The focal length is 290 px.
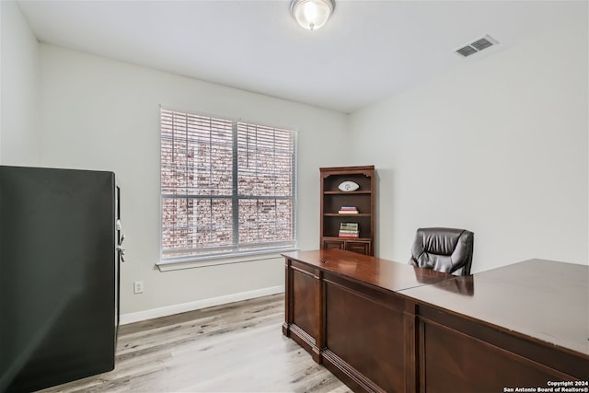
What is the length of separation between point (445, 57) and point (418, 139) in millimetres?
957

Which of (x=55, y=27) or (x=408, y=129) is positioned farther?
(x=408, y=129)

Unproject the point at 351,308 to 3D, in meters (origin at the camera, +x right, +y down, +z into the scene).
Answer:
(0.37, 0.73, 1.88)

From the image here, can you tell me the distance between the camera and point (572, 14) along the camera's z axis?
7.17ft

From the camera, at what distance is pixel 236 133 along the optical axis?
3631mm

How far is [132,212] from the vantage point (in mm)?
2980

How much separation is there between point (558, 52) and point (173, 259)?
4.10m

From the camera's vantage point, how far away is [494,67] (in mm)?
2770

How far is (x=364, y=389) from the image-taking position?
171cm

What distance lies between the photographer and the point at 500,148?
2.73 meters

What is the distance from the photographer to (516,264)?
6.62ft

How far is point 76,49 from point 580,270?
4.39 metres

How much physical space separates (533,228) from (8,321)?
388cm

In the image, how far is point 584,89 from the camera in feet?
7.31

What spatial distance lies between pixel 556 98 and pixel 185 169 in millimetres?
3573

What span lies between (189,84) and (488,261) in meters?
3.69

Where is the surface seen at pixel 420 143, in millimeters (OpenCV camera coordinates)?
(1531, -651, 3498)

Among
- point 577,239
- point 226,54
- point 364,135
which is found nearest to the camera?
point 577,239

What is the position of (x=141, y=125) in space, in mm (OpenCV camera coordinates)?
(-1626, -752, 3045)

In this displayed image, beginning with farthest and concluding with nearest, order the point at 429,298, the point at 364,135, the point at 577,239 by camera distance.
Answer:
the point at 364,135, the point at 577,239, the point at 429,298

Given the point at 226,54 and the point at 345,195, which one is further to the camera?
the point at 345,195

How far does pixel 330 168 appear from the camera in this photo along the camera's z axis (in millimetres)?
3994
